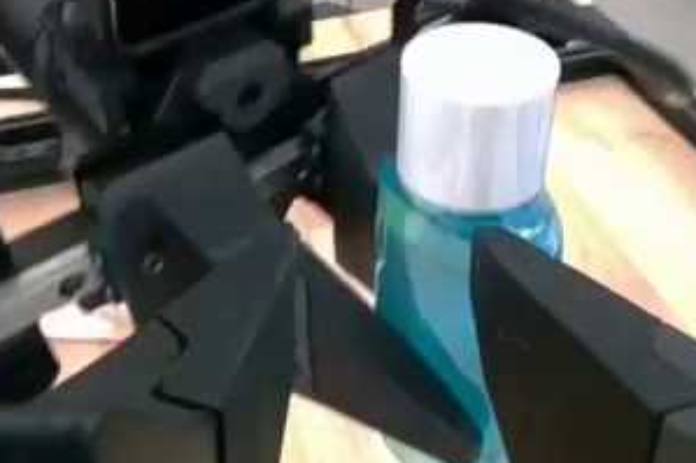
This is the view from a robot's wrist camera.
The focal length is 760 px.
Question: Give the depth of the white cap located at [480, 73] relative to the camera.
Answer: About 0.107 metres

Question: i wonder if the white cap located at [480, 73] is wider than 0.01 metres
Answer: Yes

